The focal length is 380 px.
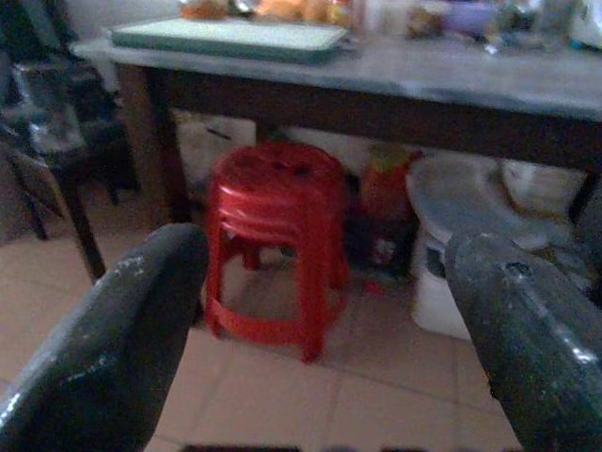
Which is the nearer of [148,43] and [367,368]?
[148,43]

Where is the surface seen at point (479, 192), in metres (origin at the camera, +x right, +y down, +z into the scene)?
(0.461, -0.088, 1.007)

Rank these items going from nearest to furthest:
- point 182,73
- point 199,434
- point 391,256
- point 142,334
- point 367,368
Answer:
point 142,334 < point 182,73 < point 199,434 < point 367,368 < point 391,256

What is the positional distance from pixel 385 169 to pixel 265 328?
52.0 cm

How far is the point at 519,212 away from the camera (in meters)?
0.951

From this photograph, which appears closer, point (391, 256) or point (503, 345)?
point (503, 345)

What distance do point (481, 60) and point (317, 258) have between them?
0.454 metres

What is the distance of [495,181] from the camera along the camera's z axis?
1.061 metres

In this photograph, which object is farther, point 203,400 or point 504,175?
point 504,175

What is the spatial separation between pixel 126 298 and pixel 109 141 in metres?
1.035

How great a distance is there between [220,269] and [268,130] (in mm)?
539

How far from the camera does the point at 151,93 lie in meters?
0.626

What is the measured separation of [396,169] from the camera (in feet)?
3.428

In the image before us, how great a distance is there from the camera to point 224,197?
747mm

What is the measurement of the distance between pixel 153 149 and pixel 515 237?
0.799 metres

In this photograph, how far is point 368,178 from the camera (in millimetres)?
1064

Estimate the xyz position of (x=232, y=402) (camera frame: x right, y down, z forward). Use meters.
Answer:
(-0.156, 0.386, 0.835)

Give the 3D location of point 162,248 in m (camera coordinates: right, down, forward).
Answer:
(-0.029, 0.005, 0.078)

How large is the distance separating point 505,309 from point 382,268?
1080mm

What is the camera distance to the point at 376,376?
898 millimetres

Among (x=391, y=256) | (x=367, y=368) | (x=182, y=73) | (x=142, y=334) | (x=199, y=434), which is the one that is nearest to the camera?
(x=142, y=334)

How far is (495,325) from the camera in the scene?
75 millimetres

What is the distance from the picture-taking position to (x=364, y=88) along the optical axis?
50.7 cm
